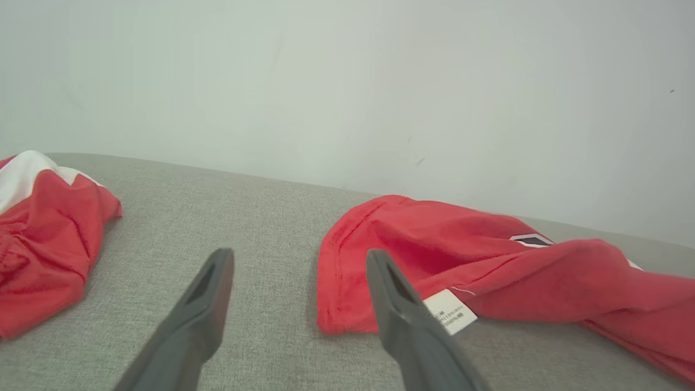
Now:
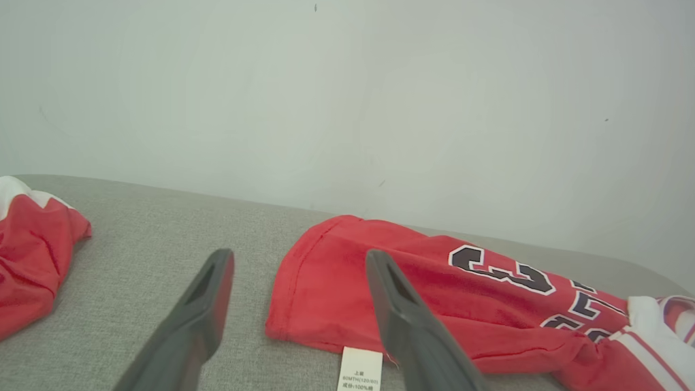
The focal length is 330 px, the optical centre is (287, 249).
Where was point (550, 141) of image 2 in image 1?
[611, 114]
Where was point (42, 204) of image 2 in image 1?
[69, 181]
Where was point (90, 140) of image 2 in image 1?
[115, 118]
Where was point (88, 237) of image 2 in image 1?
[119, 217]
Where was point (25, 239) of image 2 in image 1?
[52, 218]
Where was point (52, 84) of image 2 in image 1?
[75, 58]
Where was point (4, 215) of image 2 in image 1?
[29, 192]
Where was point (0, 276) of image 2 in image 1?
[25, 260]
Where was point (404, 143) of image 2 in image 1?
[449, 116]
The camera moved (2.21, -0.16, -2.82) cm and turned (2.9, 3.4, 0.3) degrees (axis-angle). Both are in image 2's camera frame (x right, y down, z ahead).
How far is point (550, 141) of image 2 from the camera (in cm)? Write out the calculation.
Match in image 1: (611, 114)
Lens distortion: too large to triangulate
Depth by eye ≈ 60.1 cm
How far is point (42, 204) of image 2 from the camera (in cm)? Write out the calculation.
Match in image 1: (69, 181)
Lens distortion: small
Corrected for the turn = (69, 181) rotated by (-2.9, -3.4, -0.3) degrees = (42, 197)
Shift in y = 197 − 204 = -7 px, too small to triangulate
Depth by eye ≈ 26.5 cm
